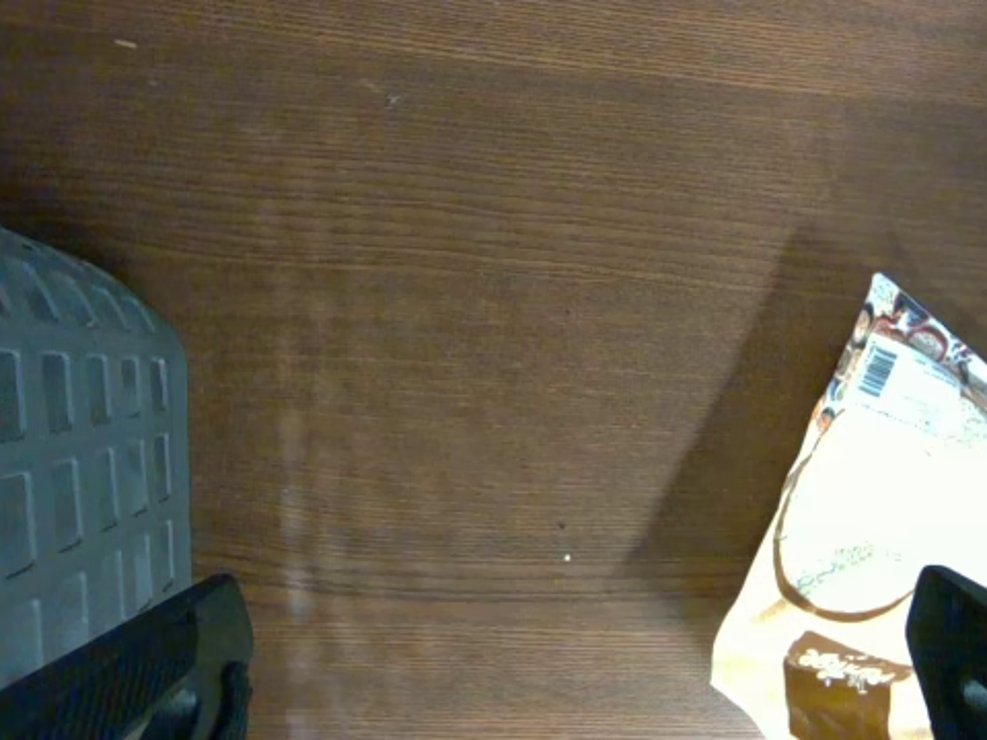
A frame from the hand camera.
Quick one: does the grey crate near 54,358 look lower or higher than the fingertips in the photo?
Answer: Higher.
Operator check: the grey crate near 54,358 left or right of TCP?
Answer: Left.
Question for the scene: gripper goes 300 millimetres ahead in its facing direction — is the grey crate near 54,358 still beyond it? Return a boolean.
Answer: False
